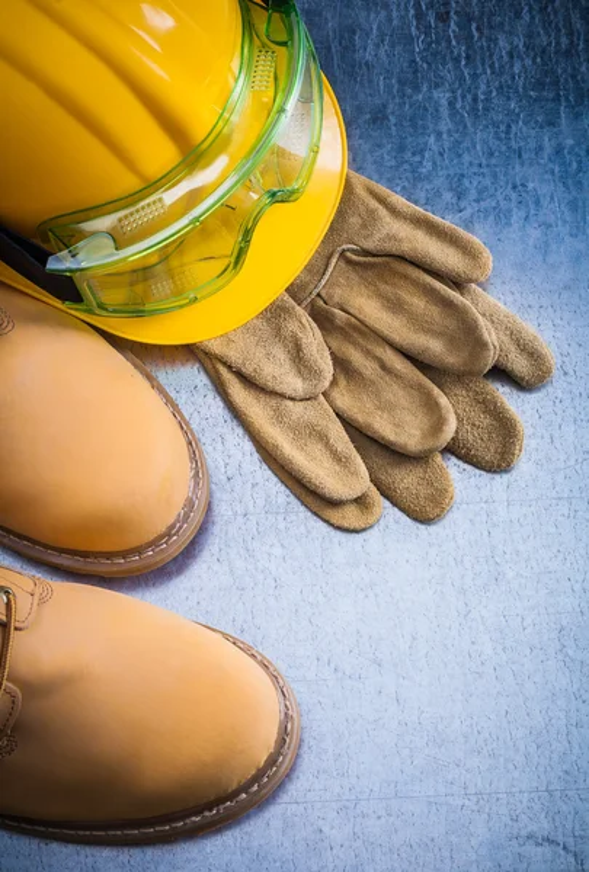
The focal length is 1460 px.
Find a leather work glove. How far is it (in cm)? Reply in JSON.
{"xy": [378, 364], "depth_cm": 69.4}
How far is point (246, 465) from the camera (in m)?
0.697
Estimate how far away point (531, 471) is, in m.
0.694
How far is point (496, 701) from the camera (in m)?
0.676
